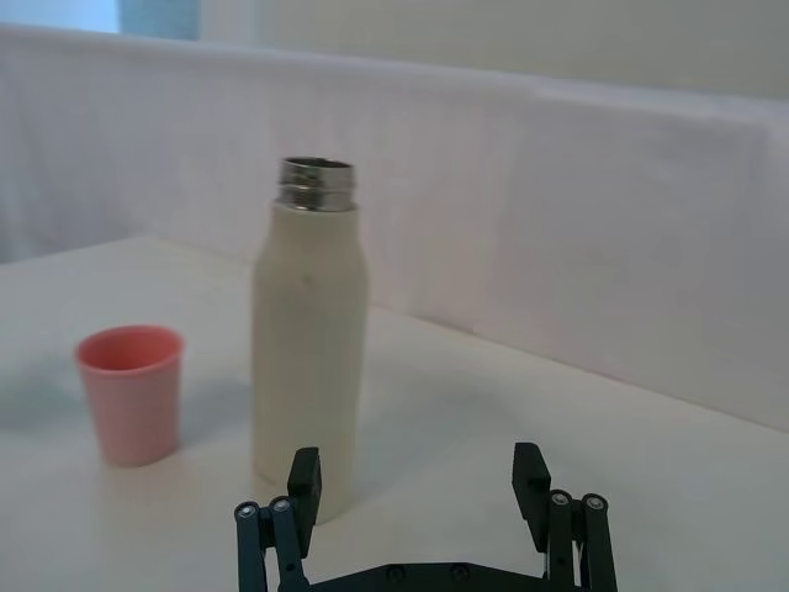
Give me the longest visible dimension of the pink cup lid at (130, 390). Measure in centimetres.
About 10.0 centimetres.
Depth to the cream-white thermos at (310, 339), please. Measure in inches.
About 10.2 inches.
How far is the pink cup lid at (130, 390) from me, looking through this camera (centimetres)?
About 31.0 centimetres.
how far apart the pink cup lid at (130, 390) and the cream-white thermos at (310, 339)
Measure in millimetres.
About 140 millimetres.
